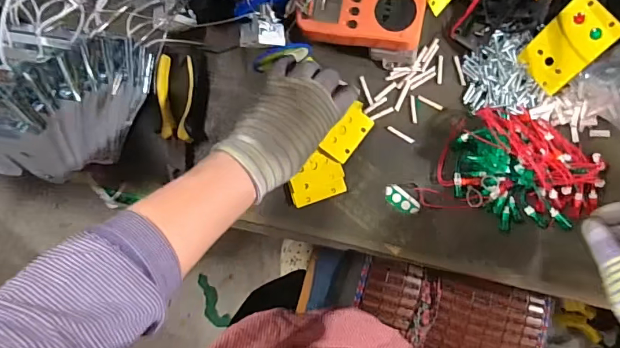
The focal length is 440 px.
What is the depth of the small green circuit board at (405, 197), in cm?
49.8
